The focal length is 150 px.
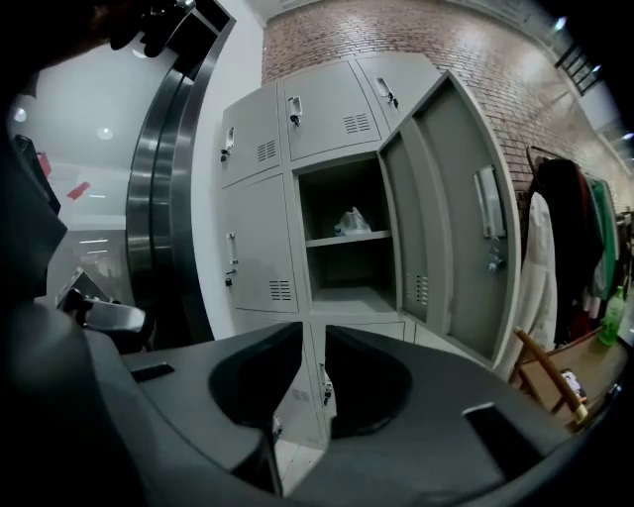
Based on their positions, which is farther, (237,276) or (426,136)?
(237,276)

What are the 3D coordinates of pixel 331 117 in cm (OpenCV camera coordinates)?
(4.6, -40.1, 35.6)

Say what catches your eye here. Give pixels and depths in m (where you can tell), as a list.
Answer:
- whitish bag (352, 221): 0.455 m
- wooden chair (565, 371)
- dark curved metal column (162, 198)
- green bottle (612, 315)
- open grey locker (342, 286): 0.657 m

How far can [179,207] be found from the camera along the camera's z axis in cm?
36.9

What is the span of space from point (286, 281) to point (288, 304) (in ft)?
0.237

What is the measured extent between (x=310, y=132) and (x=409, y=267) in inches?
18.32

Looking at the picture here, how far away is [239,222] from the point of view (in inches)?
18.66

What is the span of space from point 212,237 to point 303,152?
45.1 centimetres

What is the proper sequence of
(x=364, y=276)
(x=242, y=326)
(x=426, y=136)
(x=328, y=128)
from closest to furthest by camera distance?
1. (x=426, y=136)
2. (x=328, y=128)
3. (x=242, y=326)
4. (x=364, y=276)

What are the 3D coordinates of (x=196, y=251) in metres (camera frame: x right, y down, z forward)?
(-0.416, -0.003, 0.443)

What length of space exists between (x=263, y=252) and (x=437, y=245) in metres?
0.442

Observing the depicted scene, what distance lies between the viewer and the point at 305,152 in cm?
38.8

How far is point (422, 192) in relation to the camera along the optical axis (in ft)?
0.754

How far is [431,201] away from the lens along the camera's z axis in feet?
0.701

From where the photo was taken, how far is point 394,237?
0.339m

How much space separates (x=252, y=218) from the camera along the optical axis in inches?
17.96

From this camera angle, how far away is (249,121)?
44.0 cm

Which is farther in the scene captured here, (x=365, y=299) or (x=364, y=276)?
(x=364, y=276)
